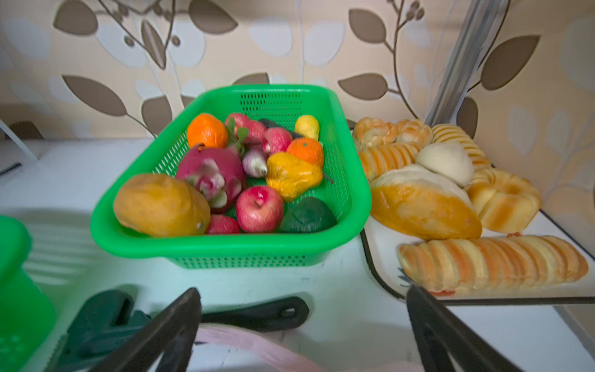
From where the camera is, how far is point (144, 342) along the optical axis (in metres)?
0.063

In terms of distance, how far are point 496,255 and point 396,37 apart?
38.0cm

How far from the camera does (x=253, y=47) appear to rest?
16.07 inches

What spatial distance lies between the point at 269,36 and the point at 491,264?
46.7 cm

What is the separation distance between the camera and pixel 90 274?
9.58 inches

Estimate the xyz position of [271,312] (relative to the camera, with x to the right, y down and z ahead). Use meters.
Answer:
(-0.033, 0.122, 0.205)

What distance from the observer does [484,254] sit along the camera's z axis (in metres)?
0.224

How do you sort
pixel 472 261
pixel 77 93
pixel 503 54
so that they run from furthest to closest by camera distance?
pixel 77 93 → pixel 503 54 → pixel 472 261

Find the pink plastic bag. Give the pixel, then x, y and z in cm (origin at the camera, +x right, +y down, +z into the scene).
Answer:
(257, 348), at (-4.2, 13.7, 18.1)

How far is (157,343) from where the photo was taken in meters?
0.068

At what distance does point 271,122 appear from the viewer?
43.9 centimetres

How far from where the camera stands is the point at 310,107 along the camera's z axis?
1.465 ft

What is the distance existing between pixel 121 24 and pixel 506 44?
0.678 metres

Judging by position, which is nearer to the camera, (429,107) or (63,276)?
(63,276)

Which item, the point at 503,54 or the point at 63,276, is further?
the point at 503,54

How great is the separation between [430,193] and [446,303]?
0.370ft

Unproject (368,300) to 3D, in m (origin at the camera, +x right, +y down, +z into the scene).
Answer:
(0.069, 0.121, 0.224)

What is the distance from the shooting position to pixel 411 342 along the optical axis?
0.197 metres
